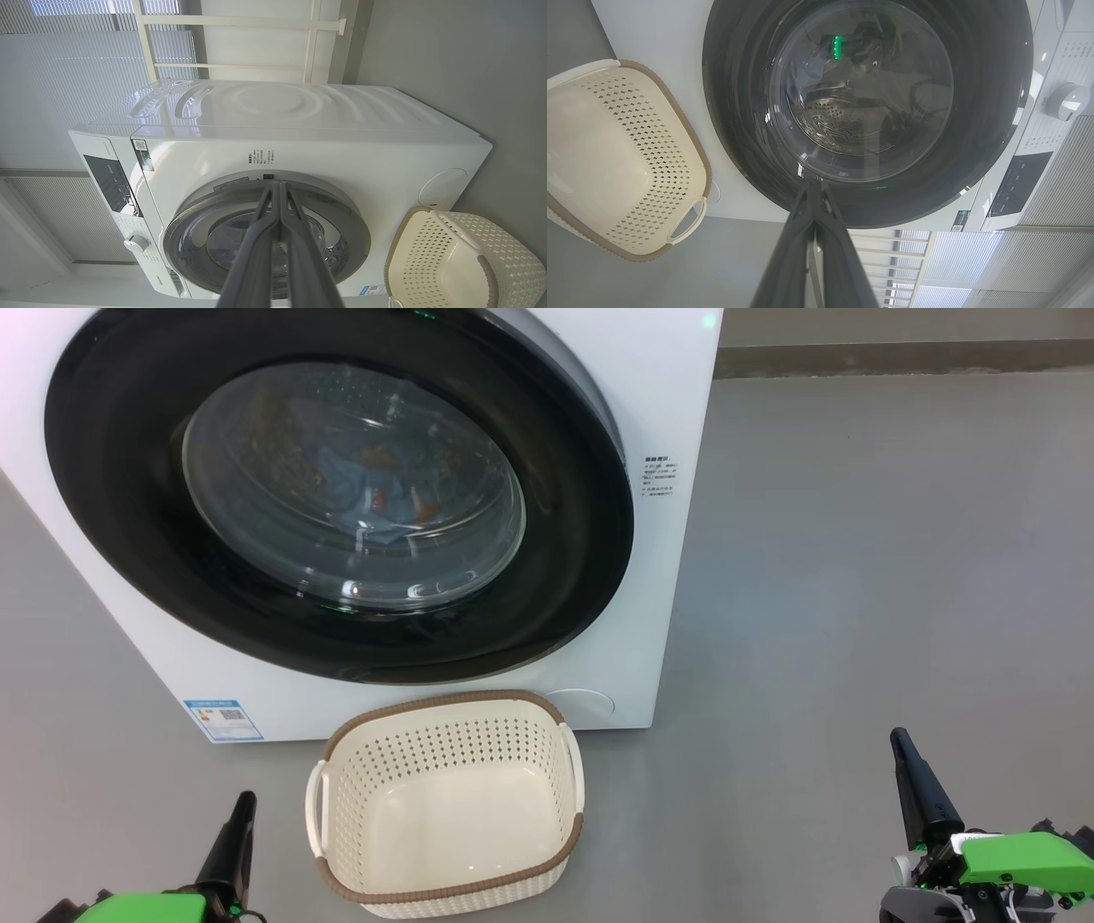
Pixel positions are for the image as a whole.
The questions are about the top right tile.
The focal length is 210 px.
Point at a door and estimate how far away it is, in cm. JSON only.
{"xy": [739, 128], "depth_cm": 34.2}
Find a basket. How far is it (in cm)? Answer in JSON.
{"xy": [632, 124], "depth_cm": 38.6}
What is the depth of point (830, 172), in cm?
40.3
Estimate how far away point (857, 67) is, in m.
0.34
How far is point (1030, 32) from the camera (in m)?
0.22
